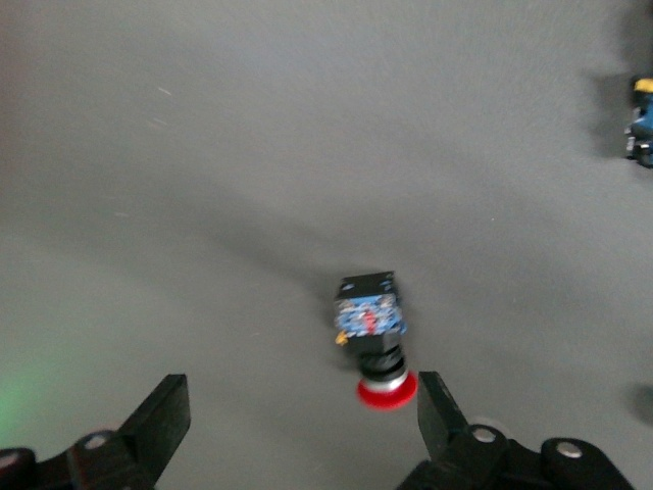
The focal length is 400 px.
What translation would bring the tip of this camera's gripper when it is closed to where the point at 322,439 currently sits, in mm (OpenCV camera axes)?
(5, 85, 140)

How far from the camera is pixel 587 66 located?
0.180 meters

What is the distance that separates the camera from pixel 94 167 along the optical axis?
24.3 cm

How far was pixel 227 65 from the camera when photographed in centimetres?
20.6

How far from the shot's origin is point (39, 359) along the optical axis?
322mm

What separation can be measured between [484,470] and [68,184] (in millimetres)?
274

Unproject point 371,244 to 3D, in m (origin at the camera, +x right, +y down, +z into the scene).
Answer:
(0.025, -0.003, 0.233)

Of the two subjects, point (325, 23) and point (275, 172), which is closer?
point (325, 23)

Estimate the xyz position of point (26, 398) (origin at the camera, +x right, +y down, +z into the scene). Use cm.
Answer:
(-26.7, 13.1, 34.5)

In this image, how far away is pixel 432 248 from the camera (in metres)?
0.228

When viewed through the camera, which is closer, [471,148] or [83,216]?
[471,148]

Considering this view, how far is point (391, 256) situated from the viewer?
234 mm

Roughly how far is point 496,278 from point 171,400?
0.181 m

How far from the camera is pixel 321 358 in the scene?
273 millimetres

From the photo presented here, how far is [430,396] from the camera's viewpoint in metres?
0.132

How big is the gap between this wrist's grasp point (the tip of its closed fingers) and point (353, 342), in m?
0.072

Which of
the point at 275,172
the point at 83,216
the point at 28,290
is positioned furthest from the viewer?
the point at 28,290

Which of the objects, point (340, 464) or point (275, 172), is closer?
point (275, 172)

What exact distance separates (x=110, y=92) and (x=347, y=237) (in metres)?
0.158

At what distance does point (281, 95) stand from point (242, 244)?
0.092 meters

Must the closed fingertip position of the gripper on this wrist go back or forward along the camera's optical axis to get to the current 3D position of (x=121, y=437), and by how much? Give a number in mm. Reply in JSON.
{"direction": "back", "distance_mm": 53}

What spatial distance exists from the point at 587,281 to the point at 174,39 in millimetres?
259

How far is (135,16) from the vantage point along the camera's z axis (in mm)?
204

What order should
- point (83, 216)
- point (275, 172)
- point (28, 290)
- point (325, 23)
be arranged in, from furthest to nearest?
point (28, 290), point (83, 216), point (275, 172), point (325, 23)

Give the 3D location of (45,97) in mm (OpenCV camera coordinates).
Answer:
(-167, -89, 230)

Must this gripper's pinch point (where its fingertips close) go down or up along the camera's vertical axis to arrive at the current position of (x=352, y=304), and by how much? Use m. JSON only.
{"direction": "up", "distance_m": 0.031}

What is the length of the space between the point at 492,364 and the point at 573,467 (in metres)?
0.170
